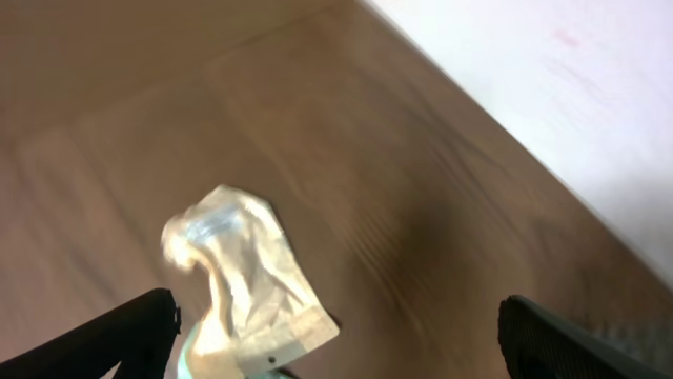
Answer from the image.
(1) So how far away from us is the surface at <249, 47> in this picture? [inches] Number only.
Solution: 22.2
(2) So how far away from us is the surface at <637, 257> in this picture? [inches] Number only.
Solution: 20.5
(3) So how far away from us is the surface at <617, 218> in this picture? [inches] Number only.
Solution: 20.5
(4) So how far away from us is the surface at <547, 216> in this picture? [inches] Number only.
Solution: 20.6
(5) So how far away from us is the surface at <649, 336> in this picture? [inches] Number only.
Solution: 18.4
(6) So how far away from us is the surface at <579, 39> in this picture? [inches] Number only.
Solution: 16.8
